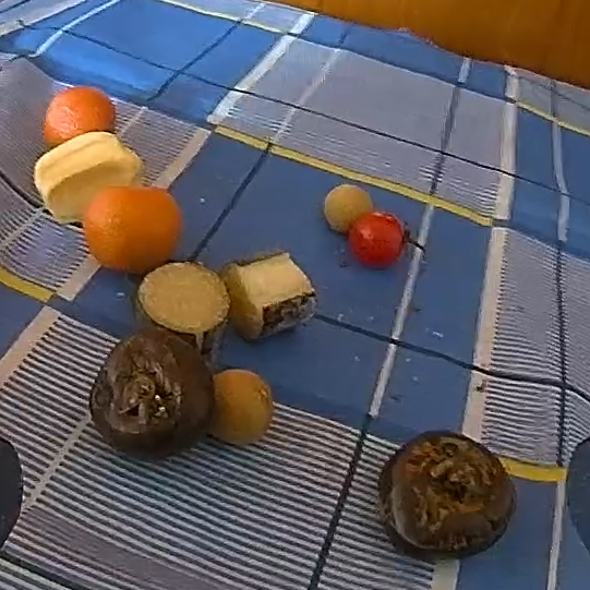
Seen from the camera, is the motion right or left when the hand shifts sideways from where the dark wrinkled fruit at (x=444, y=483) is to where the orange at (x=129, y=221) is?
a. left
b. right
a
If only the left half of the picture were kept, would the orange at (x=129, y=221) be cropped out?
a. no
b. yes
a
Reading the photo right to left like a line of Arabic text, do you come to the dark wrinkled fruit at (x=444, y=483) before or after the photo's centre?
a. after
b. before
b
